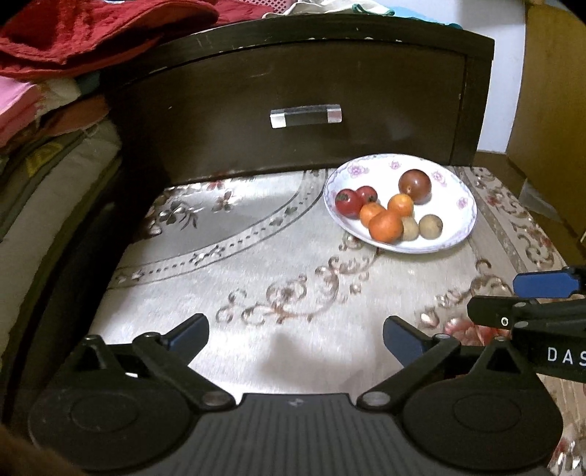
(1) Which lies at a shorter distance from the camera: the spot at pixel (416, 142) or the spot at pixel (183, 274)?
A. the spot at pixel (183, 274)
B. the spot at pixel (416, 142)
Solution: A
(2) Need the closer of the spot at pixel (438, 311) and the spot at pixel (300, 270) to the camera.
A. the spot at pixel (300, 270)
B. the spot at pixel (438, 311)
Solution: B
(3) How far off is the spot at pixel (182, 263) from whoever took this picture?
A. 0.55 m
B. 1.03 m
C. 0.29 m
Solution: C
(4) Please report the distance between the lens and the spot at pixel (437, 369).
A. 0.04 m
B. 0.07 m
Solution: B
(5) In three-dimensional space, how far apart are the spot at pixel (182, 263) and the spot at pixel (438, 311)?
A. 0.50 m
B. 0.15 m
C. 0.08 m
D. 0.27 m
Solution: D
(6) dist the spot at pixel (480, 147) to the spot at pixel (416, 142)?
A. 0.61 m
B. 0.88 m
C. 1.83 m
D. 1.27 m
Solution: A
